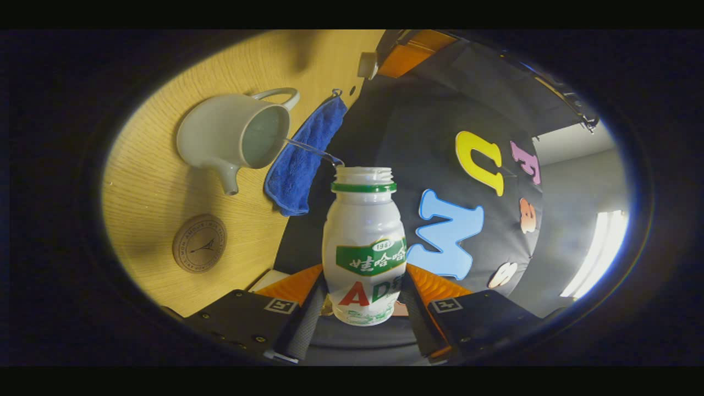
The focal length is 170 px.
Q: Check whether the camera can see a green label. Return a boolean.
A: true
